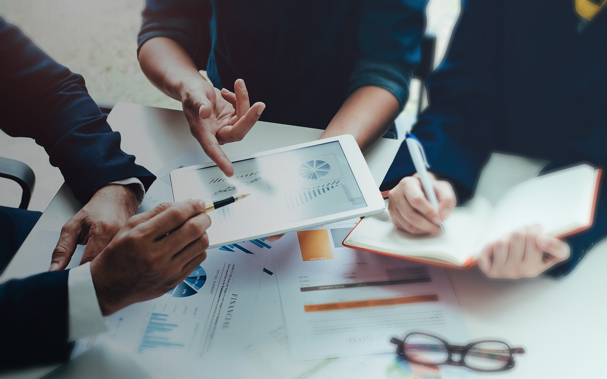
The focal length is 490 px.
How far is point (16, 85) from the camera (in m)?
0.665
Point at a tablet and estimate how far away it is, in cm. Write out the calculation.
Pixel: (283, 189)
Edge pixels: (176, 200), (373, 178)
Size in pixels = √((373 - 176)² + (200 - 178)²) = 198 px
Physical size ≈ 22.7 cm
Depth = focal length · physical size / size in pixels = 490 · 22.7 / 198 = 56.2 cm
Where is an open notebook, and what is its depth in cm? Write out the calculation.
Pixel: (487, 221)
Edge pixels: (346, 246), (596, 193)
Size in pixels = √((596 - 346)² + (246 - 193)²) = 256 px
Physical size ≈ 27.6 cm
Depth = focal length · physical size / size in pixels = 490 · 27.6 / 256 = 52.8 cm
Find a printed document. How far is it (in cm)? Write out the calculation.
Pixel: (357, 296)
Edge pixels: (277, 278), (461, 317)
Size in pixels = √((461 - 277)² + (317 - 278)²) = 188 px
Physical size ≈ 20.0 cm
Depth = focal length · physical size / size in pixels = 490 · 20.0 / 188 = 52.1 cm
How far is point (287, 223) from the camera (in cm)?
51.6
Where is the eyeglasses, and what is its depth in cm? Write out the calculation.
Pixel: (466, 353)
Edge pixels: (390, 341), (523, 353)
Size in pixels = √((523 - 390)² + (353 - 341)²) = 134 px
Physical size ≈ 13.0 cm
Depth = focal length · physical size / size in pixels = 490 · 13.0 / 134 = 47.5 cm
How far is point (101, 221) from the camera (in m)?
0.539
